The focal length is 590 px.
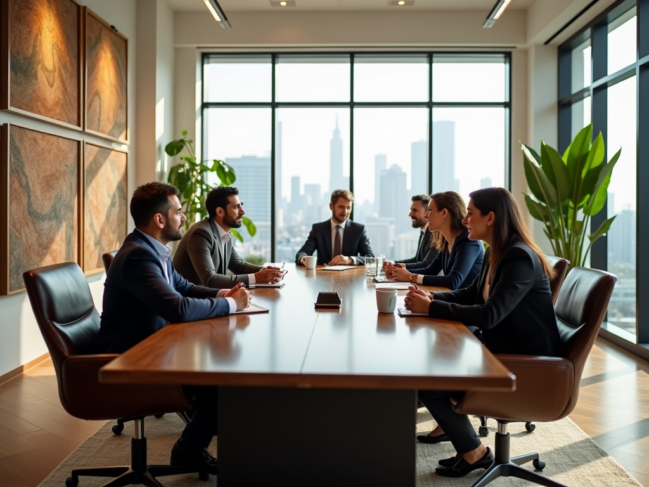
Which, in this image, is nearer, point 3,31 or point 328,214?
point 3,31

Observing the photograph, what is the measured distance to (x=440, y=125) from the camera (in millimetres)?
7422

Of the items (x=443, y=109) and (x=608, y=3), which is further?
(x=443, y=109)

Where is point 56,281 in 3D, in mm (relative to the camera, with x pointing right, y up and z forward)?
(-1055, -151, 2338)

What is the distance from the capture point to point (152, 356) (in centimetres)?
175

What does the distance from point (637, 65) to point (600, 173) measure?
0.98 meters

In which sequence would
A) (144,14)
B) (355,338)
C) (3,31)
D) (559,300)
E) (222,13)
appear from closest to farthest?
(355,338) < (559,300) < (3,31) < (222,13) < (144,14)

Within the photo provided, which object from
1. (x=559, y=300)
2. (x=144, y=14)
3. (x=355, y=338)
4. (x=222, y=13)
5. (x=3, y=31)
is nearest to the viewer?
(x=355, y=338)

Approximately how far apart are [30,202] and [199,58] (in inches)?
147

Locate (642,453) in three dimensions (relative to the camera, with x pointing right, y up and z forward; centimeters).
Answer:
(159, -105, 298)

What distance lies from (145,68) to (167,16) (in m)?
0.80

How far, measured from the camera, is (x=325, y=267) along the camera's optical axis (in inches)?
183

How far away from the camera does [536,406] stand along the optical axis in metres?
2.23

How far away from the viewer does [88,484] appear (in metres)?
2.60

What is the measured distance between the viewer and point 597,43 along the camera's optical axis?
600cm

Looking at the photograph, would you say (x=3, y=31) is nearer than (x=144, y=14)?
Yes

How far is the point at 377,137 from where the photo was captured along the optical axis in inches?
295

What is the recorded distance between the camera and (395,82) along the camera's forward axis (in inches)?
290

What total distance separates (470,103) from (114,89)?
4141 mm

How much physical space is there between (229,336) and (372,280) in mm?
1814

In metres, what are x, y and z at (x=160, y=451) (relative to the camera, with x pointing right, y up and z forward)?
(-0.82, -1.03, 2.96)

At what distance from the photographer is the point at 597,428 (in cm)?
336

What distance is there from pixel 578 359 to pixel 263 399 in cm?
123
